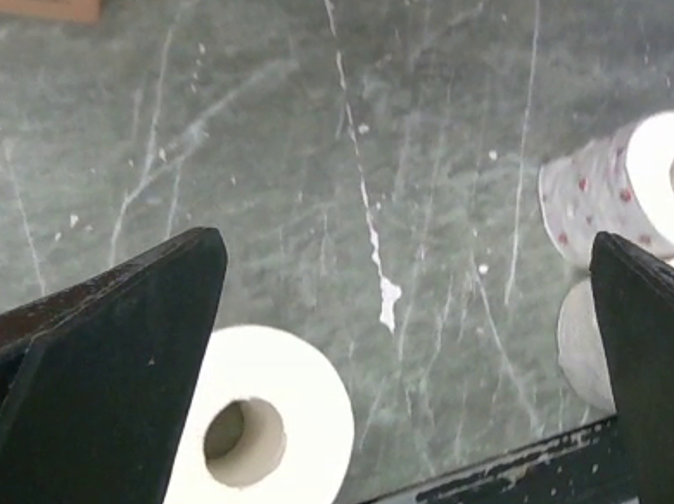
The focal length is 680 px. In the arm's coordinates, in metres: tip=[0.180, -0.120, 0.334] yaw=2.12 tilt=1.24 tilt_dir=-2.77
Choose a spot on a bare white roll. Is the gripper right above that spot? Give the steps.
Bare white roll: at (251, 487)
Going straight down, the gripper lands at: (249, 326)
Offset right in the picture ≈ 0.007 m
Offset up in the picture ≈ -0.072 m
Picture right, in the arm's axes = (cos(yaw), sin(yaw)) = (cos(2.12), sin(2.12)) = (-0.522, 0.853)
Picture up, in the arm's axes = (-sin(yaw), cos(yaw)) = (-0.853, -0.522)
Move = offset right × picture right + offset up × picture up = 0.007 × (-0.522, 0.853) + (-0.072) × (-0.853, -0.522) = (0.058, 0.044) m
Goal = tip + move = (0.180, -0.120) + (0.058, 0.044) = (0.238, -0.076) m
Distance to move = √(0.058² + 0.044²) = 0.073 m
Lined up (within 0.02 m)? 0.073 ≥ 0.02, so no
